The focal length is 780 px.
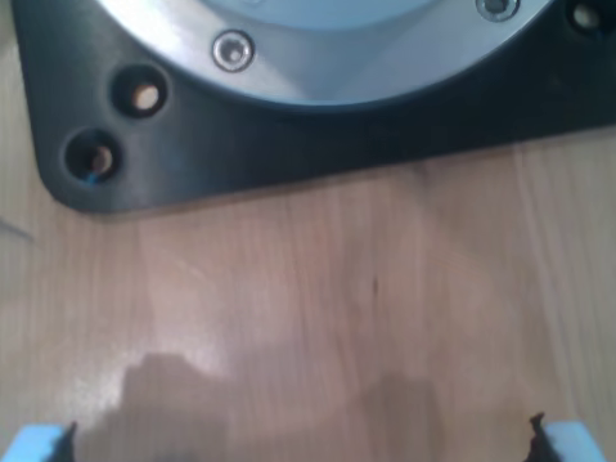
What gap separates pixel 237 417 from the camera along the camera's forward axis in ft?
0.57

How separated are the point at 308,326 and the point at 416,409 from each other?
0.098 ft

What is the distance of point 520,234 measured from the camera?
0.17 metres

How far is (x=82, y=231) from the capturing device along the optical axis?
0.578 feet

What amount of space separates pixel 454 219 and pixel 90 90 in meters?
0.09

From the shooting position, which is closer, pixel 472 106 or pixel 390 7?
pixel 390 7

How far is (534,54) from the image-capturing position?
157mm

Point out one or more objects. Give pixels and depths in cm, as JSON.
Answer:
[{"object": "black arm-base plate", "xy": [291, 138], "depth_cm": 17.2}]

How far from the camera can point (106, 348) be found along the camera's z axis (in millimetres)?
175

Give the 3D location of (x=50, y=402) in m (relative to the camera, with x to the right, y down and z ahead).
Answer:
(-0.057, 0.038, 0.175)

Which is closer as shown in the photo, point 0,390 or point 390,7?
point 390,7

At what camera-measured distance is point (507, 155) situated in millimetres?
174

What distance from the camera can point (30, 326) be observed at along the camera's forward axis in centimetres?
17.5

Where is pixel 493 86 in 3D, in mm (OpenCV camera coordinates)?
(37, -29, 156)

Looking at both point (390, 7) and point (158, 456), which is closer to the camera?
point (390, 7)

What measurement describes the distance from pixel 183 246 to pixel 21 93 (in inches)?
1.97

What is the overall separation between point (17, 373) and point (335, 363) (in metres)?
0.07

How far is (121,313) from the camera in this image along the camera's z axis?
0.574 ft
